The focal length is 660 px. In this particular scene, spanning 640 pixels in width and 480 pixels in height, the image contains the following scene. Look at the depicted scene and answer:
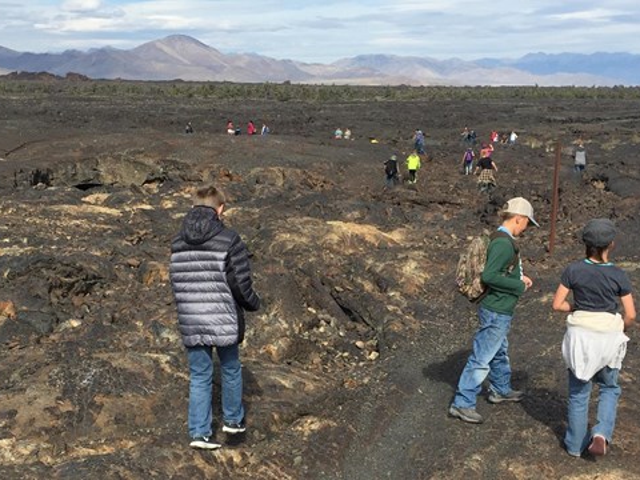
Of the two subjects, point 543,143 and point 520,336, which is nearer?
point 520,336

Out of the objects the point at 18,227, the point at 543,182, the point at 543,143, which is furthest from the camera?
the point at 543,143

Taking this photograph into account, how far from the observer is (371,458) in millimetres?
5545

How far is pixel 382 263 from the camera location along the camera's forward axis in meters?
11.4

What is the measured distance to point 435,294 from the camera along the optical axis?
10.6 meters

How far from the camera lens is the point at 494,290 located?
17.9 ft

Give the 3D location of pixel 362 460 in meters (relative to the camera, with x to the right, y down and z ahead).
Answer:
(0.35, 1.86, 5.51)

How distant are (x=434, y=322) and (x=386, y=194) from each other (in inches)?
429

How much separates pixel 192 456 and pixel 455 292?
6.27 metres

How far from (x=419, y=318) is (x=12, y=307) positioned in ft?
17.9

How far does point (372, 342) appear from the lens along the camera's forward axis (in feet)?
28.3

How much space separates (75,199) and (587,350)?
14413 millimetres

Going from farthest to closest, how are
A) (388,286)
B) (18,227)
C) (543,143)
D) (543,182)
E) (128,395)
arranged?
(543,143) → (543,182) → (18,227) → (388,286) → (128,395)

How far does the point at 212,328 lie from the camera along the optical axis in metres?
4.80

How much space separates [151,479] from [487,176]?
652 inches

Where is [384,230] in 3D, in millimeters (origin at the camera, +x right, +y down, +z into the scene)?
(1486, -230, 15005)

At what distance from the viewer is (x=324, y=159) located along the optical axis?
24.9 m

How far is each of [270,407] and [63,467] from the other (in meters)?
1.82

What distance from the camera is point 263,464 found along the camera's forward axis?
5239 millimetres

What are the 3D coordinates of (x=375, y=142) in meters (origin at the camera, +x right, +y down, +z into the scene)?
(2.78, -4.91, 32.79)

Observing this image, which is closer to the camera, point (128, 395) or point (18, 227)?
point (128, 395)

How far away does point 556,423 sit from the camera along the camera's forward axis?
5.74 metres

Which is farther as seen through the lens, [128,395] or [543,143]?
[543,143]
